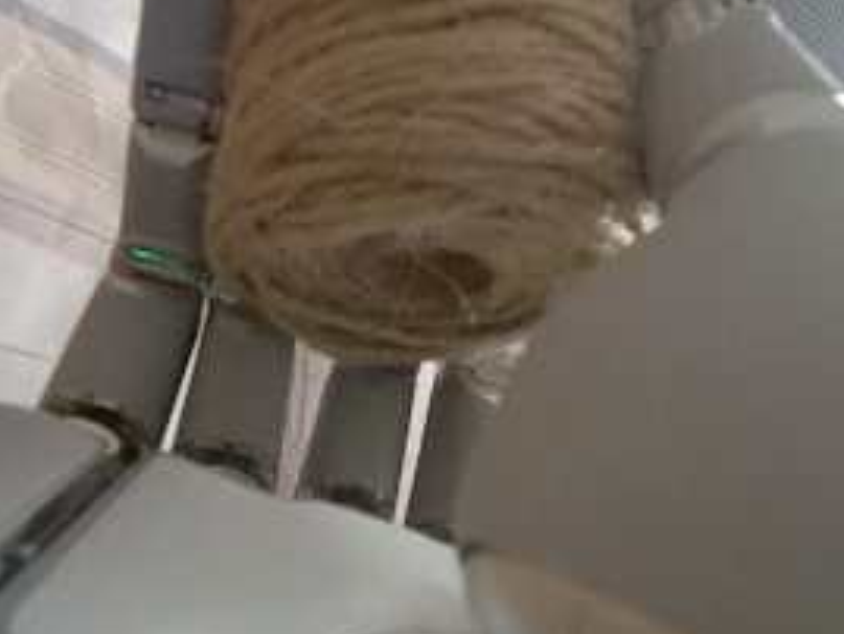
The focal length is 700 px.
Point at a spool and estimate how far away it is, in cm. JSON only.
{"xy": [443, 32], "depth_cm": 8.7}
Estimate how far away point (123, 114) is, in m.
0.60
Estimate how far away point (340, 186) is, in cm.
8.7
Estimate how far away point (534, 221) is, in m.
0.09
